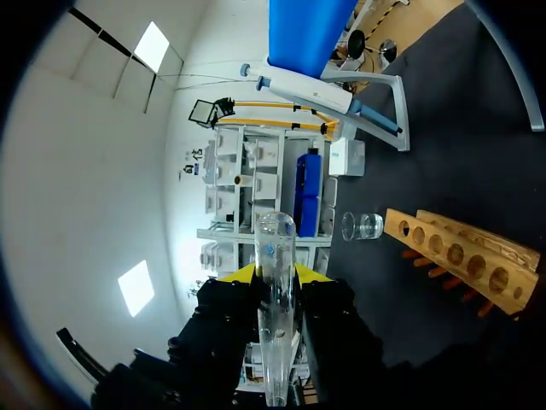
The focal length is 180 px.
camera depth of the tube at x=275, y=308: 0.105 meters.
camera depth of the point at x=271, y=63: 0.180 meters.
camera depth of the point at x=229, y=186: 2.021 meters.
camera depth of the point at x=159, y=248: 2.245 meters.
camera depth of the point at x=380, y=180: 0.371 meters.
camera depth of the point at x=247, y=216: 2.265 meters.
